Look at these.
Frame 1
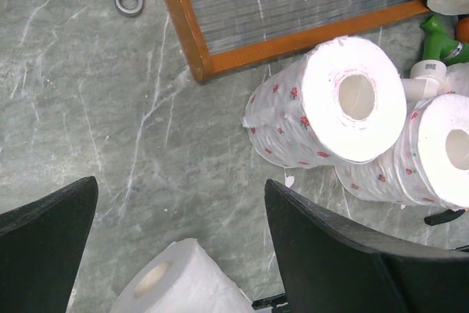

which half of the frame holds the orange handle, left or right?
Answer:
right
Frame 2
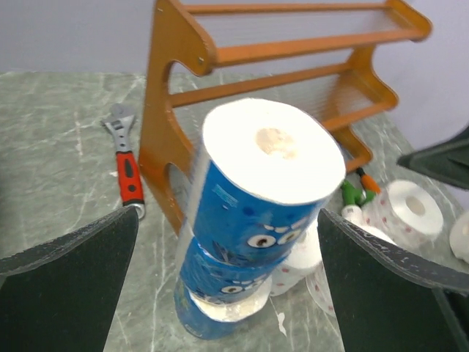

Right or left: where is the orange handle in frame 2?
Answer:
left
